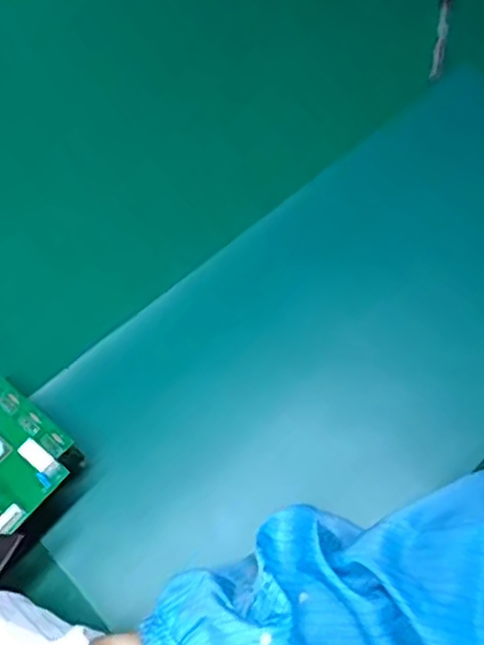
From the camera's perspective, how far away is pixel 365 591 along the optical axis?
31.0 cm

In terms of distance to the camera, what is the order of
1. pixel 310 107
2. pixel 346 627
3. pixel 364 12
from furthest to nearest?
pixel 310 107 → pixel 364 12 → pixel 346 627

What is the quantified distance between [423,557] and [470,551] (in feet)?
0.070

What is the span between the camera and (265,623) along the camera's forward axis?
297mm

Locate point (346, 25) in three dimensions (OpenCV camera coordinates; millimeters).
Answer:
(99, -280, 647)

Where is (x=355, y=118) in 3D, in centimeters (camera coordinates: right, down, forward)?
(10.9, -19.6, 65.4)

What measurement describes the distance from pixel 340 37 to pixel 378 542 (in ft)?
1.646

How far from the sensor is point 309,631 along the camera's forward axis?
1.028ft

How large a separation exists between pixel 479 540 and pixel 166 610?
0.153 metres

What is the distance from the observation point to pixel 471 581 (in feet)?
1.000

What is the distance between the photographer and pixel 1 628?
0.308 m

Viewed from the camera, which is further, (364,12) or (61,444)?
(364,12)

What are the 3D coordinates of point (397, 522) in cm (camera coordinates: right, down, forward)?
(7.8, 10.1, 33.5)

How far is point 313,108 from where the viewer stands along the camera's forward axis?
69.2 cm

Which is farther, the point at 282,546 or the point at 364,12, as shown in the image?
the point at 364,12

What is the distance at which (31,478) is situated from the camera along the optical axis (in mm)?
366

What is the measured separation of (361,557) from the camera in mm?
316

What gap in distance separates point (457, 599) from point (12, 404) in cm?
26.6

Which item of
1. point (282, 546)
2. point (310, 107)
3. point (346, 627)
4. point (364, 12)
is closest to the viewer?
point (346, 627)

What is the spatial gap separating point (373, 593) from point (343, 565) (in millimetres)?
19

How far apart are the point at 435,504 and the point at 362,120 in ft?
1.373

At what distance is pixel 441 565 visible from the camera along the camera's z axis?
0.312 m

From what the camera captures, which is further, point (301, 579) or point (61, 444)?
point (61, 444)
